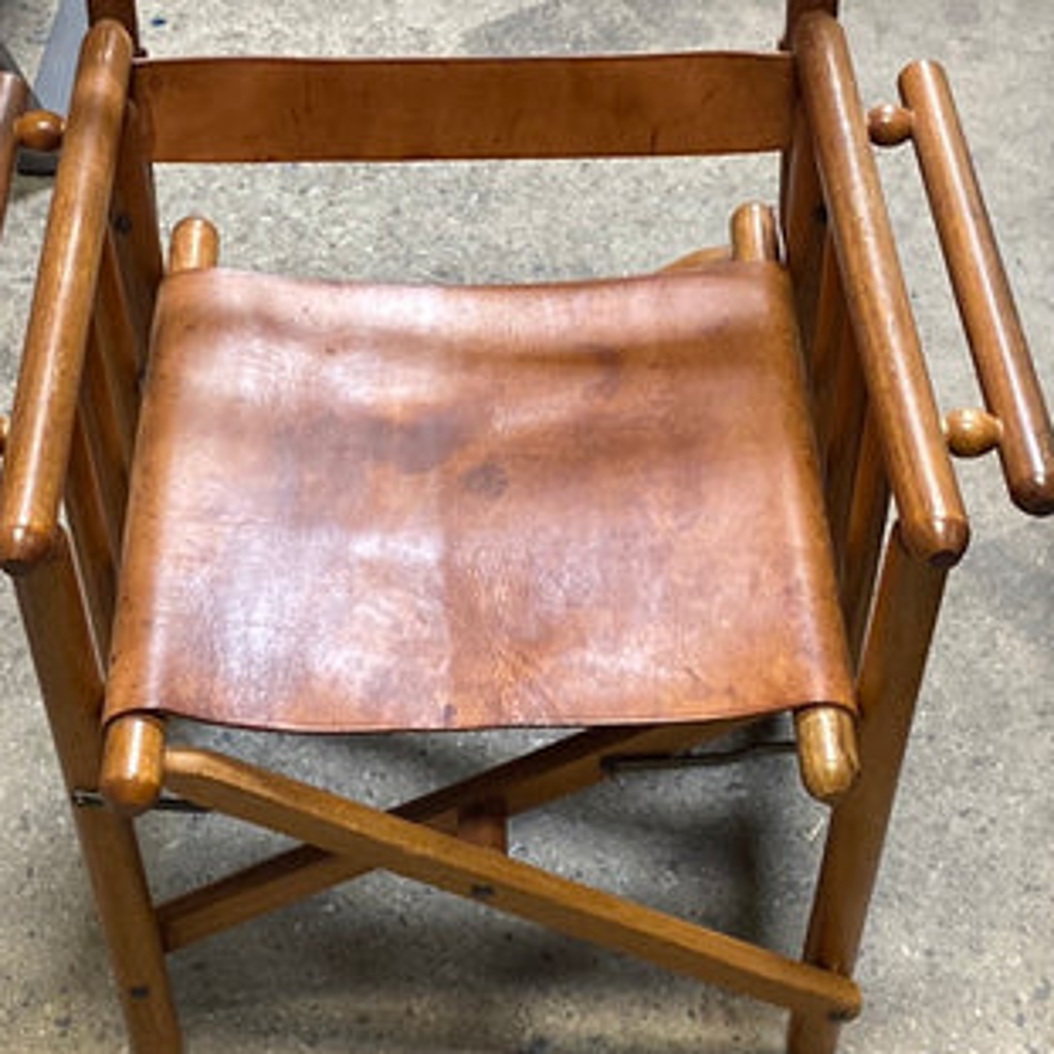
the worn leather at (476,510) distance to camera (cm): 207.0
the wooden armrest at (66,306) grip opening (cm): 3.3
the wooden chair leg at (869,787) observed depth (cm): 198.2
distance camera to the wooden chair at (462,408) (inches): 84.0
